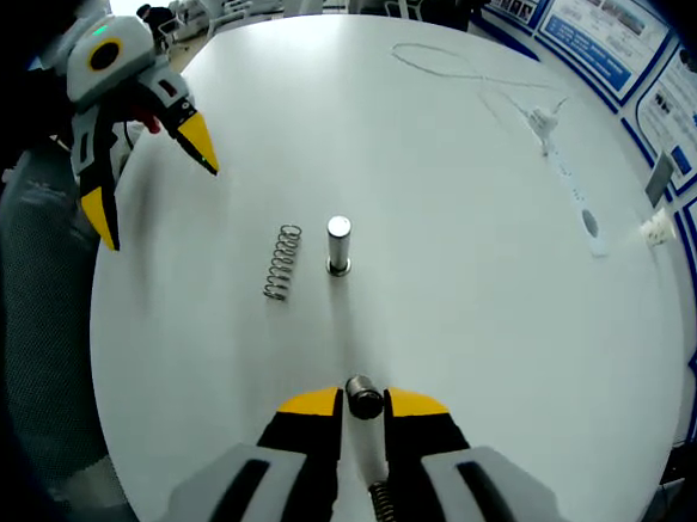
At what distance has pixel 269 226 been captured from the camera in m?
0.19

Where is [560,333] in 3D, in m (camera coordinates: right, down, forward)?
(0.195, 0.066, 0.165)

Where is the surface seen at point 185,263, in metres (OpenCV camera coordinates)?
(-0.131, 0.001, 0.172)

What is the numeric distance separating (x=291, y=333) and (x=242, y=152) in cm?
17.6

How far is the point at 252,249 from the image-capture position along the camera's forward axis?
0.18 m

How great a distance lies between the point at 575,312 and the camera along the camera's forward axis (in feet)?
0.57

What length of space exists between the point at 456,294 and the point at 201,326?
0.622ft

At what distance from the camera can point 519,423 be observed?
0.450 ft

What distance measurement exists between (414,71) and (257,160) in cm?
27.8

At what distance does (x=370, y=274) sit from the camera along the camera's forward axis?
0.18m

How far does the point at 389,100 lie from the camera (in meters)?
0.25

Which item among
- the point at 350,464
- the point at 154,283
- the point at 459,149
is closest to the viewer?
the point at 350,464

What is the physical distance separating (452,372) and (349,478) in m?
0.11

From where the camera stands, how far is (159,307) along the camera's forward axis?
0.518 ft

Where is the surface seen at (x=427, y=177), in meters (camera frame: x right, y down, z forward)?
(0.070, -0.077, 0.212)

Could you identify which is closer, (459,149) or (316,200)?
(316,200)

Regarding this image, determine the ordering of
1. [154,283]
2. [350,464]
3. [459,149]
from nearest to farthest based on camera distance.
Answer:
1. [350,464]
2. [154,283]
3. [459,149]

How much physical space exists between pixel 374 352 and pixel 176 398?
0.15 m

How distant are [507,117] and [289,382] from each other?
1.368 feet

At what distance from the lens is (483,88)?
0.30m

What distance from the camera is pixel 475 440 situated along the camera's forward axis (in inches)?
5.29

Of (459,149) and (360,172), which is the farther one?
(459,149)
